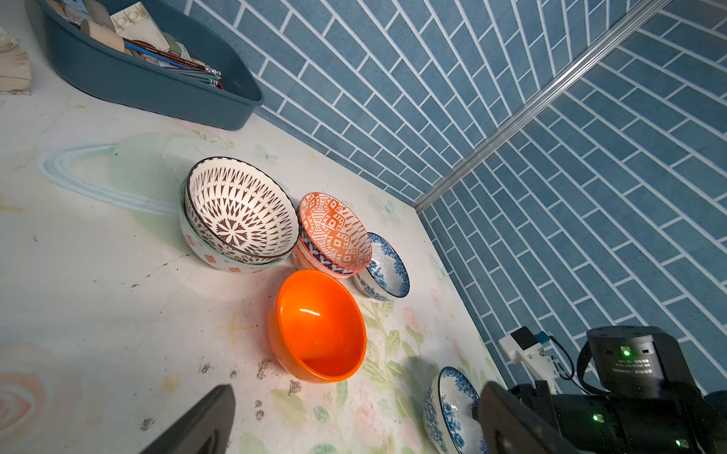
> Which way should the end effector shift to line up with the plain orange bowl near (316, 328), left or right?
left
> Which way should the end effector shift to line up with the white lattice bowl near (238, 207), left or right?
left
> Which way should the end effector shift to line up with the orange-white patterned bowl near (334, 229), left or right?
left
> From the tips of the fingers, how far forward along the approach axis is the plain orange bowl near (316, 328)? Answer in metres.
roughly 0.162m
> Determine the axial distance between the fingertips and the white lattice bowl near (238, 207). Answer in metres.
roughly 0.220m
